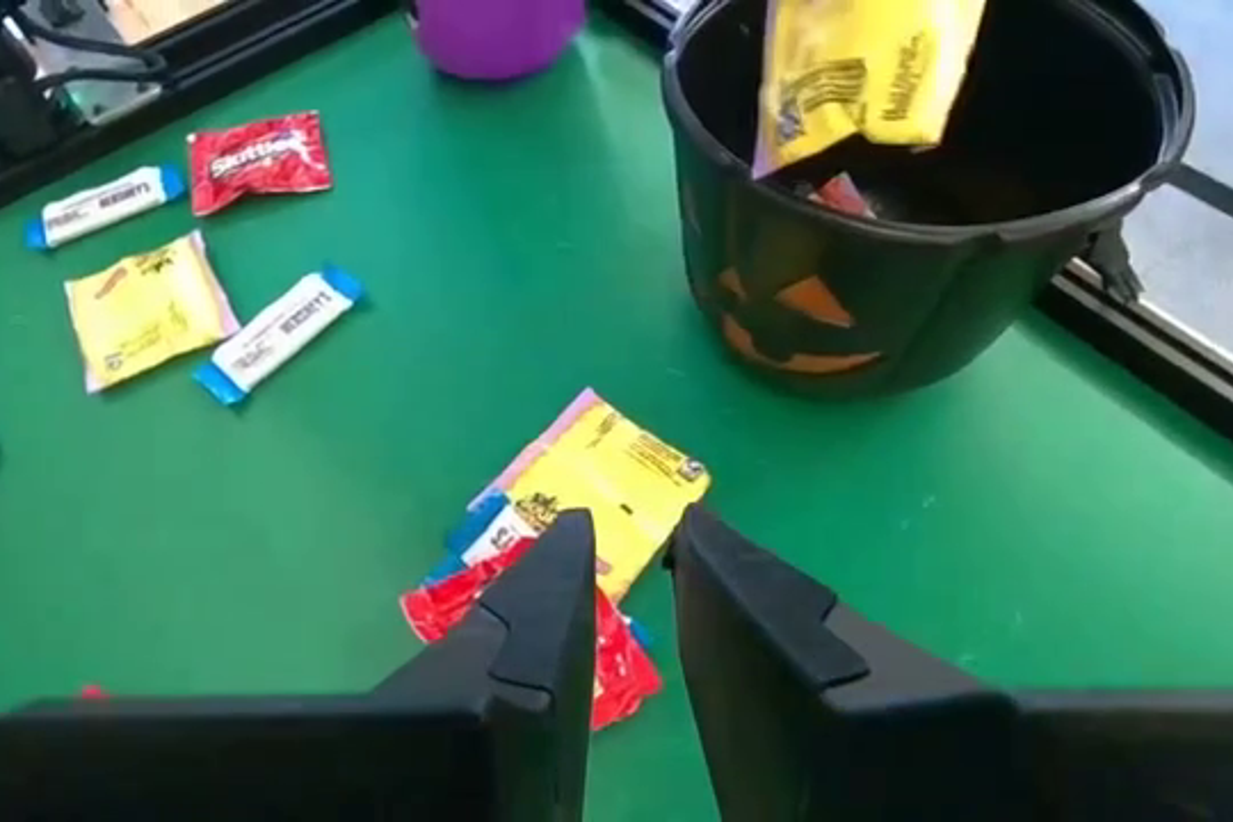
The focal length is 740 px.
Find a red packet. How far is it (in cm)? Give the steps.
Pixel: (261, 158)
Edge pixels: (193, 176), (325, 149)
Span in the image = sqrt((325 - 193)^2 + (176 - 149)^2) = 135 px
Actual span ≈ 8.3 cm
Depth = focal length * actual span / span in the image = 740 * 8.3 / 135 = 45.5 cm
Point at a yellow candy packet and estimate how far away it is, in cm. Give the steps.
Pixel: (864, 55)
Edge pixels: (761, 89), (957, 89)
Span in the image = 957 - 761 = 196 px
Actual span ≈ 5.8 cm
Depth = focal length * actual span / span in the image = 740 * 5.8 / 196 = 21.9 cm
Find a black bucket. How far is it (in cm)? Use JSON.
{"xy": [859, 304], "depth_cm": 26.2}
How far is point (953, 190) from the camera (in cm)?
36.6
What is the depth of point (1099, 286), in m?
0.35
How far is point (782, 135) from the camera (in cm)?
23.5
